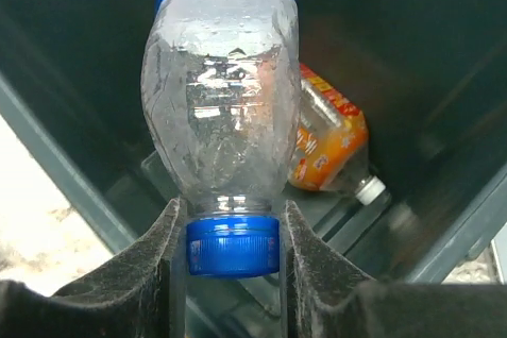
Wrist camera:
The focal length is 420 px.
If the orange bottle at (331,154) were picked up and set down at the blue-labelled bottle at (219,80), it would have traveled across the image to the left.
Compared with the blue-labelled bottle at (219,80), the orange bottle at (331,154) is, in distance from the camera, farther.
